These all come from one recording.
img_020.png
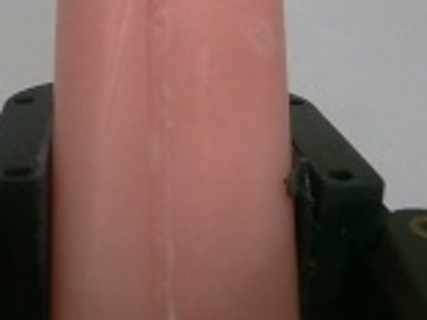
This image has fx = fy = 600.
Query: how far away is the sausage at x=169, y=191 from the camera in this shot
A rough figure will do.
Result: The camera depth at the sausage at x=169, y=191 is 78 mm.
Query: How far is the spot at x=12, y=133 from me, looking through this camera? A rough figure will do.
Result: From where the picture was taken, the spot at x=12, y=133 is about 89 mm away.
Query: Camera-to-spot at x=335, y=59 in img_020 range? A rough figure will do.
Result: The picture puts the spot at x=335, y=59 in img_020 at a depth of 211 mm.
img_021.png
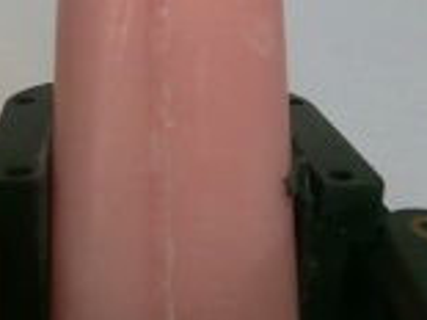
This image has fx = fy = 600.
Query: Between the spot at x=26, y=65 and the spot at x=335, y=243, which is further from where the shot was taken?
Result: Between the spot at x=335, y=243 and the spot at x=26, y=65, the object deeper in the scene is the spot at x=26, y=65.
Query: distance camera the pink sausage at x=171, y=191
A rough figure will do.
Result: The camera sees the pink sausage at x=171, y=191 at a depth of 78 mm.
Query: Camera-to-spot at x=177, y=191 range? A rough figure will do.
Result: The camera is separated from the spot at x=177, y=191 by 78 mm.
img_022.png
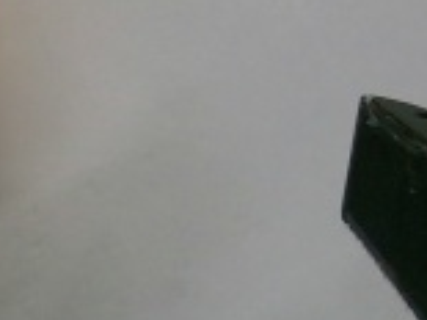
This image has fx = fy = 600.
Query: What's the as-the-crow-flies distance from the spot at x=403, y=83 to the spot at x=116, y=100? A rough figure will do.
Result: In the real scene, the spot at x=403, y=83 and the spot at x=116, y=100 are separated by 102 mm, point to point.
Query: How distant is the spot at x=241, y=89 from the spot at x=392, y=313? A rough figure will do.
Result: The distance from the spot at x=392, y=313 to the spot at x=241, y=89 is 79 mm.
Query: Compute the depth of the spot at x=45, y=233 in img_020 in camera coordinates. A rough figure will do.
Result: Along the camera's viewing axis, the spot at x=45, y=233 in img_020 is 82 mm out.
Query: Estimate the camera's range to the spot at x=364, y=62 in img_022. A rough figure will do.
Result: The camera is separated from the spot at x=364, y=62 in img_022 by 218 mm.
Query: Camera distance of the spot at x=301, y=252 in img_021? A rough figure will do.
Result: The spot at x=301, y=252 in img_021 lies at roughly 86 mm from the camera.
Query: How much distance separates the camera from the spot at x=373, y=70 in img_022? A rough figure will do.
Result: The depth of the spot at x=373, y=70 in img_022 is 217 mm.
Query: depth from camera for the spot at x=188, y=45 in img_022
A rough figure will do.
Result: By my estimate, the spot at x=188, y=45 in img_022 is 196 mm from the camera.
